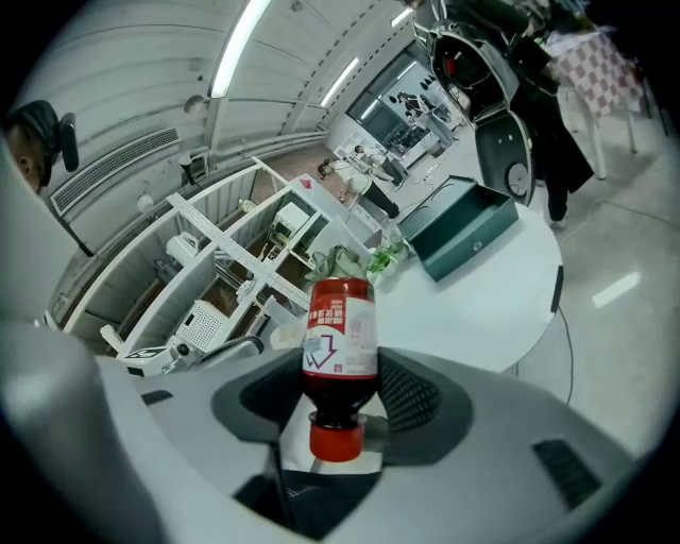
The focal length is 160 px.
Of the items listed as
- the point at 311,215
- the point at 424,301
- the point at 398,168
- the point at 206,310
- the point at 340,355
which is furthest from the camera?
the point at 398,168

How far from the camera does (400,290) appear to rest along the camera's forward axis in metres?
0.426

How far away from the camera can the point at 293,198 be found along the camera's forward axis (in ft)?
5.500

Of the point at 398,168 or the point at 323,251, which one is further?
the point at 398,168

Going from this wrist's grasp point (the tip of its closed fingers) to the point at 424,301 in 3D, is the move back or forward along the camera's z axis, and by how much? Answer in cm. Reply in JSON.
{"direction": "forward", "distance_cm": 22.6}

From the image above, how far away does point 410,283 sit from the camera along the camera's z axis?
40.9 centimetres

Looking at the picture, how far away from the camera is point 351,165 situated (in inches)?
88.04

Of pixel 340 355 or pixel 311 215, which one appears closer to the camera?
pixel 340 355

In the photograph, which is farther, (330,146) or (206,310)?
(330,146)

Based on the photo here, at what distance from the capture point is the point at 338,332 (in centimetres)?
9.5

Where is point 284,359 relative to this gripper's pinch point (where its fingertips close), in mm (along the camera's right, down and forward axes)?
(-27, 4, -18)

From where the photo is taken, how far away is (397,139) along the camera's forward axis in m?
3.530

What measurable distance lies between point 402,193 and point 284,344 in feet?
11.051

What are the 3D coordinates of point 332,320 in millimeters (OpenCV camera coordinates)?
(-5, 33, 97)

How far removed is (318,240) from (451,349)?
1102 mm

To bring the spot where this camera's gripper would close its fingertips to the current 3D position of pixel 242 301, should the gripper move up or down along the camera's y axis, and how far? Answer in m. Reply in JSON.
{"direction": "down", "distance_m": 0.155}

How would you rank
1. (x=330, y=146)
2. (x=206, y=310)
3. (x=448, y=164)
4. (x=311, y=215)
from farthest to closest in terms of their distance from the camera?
(x=330, y=146) → (x=448, y=164) → (x=311, y=215) → (x=206, y=310)

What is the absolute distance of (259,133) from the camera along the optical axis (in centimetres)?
220.0

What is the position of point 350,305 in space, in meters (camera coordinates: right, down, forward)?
(0.007, 0.024, 0.100)

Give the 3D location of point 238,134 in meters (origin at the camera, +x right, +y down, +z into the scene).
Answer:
(-1.566, -2.078, 1.805)

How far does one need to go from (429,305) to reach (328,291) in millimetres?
297

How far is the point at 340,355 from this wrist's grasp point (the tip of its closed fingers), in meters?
0.020

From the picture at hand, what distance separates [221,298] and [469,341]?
5.785 ft

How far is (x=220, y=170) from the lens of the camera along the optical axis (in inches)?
65.91

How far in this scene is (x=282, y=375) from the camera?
8.0cm

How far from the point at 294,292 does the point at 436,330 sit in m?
1.013

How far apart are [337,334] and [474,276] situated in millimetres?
311
